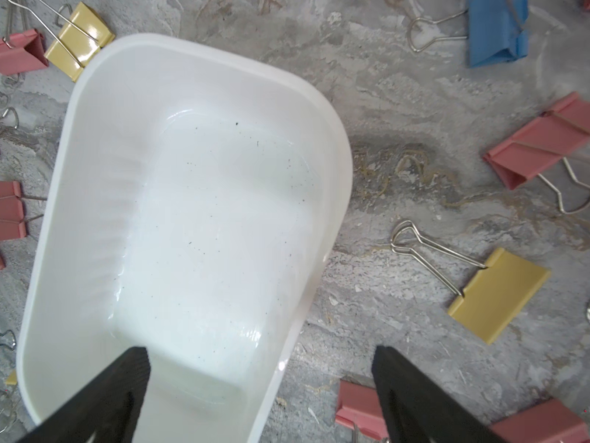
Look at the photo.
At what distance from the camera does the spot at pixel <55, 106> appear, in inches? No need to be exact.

8in, roughly.

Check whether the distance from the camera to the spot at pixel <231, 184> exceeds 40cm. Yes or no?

no

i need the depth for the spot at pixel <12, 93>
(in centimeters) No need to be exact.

20cm or so.

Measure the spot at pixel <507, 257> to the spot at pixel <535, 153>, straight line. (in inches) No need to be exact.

Somewhere around 2in.

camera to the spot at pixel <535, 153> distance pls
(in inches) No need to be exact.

That's 6in.

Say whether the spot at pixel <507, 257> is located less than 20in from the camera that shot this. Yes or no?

yes

